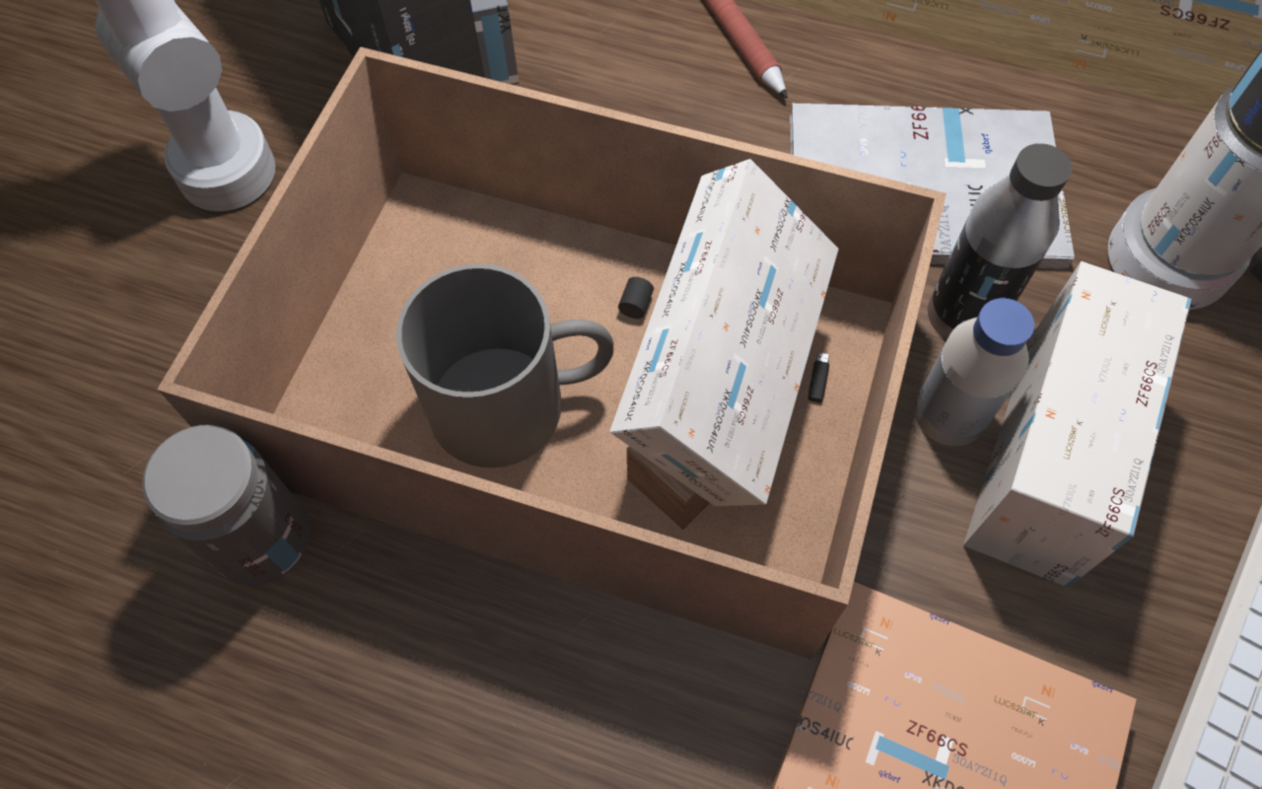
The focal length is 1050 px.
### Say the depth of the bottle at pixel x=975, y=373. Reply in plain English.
60.2 centimeters from the camera.

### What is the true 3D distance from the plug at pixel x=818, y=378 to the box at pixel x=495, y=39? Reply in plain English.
Somewhere around 34.6 centimeters.

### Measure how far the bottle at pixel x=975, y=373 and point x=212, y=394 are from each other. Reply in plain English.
It's about 44.1 centimeters.

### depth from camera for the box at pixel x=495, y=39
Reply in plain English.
77.4 centimeters.

